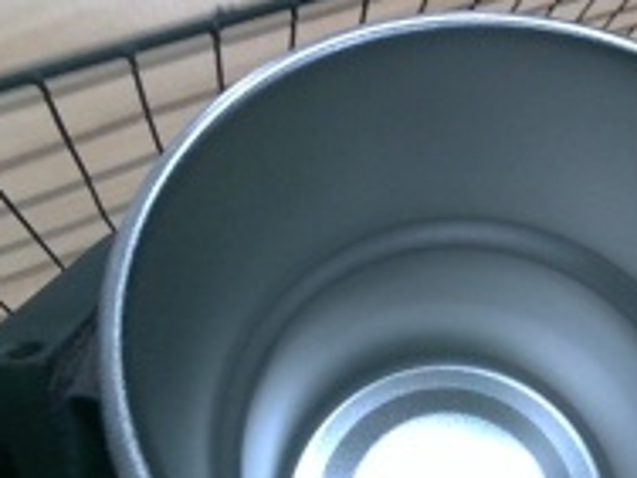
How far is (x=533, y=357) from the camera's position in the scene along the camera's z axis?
11.1 centimetres

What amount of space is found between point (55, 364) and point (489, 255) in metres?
0.059

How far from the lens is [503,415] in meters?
0.115

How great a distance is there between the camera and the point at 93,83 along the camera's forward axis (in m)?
0.208

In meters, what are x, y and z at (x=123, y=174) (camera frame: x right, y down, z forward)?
(-0.047, -0.016, 0.196)

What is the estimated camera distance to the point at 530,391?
114 mm

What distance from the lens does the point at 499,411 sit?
116 millimetres

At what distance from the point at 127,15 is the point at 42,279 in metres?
0.081

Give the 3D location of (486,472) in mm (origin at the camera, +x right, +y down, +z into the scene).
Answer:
(26, 37, 111)

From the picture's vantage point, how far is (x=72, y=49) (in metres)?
0.214

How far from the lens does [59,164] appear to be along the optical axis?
197 millimetres

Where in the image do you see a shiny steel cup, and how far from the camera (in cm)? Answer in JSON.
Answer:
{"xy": [503, 367], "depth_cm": 11.4}

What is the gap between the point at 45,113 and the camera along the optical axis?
20.4 centimetres

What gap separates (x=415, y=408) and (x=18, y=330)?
6.3 cm
